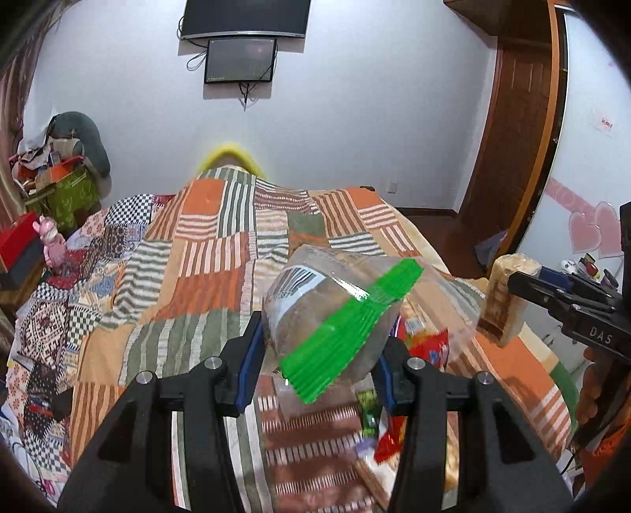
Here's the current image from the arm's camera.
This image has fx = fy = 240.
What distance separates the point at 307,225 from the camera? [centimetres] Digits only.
64.4
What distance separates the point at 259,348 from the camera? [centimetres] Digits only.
9.4
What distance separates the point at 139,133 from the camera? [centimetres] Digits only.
105.6
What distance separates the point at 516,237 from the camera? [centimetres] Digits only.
101.4
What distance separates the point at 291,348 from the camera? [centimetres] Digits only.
7.7
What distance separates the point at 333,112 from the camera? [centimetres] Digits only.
137.6
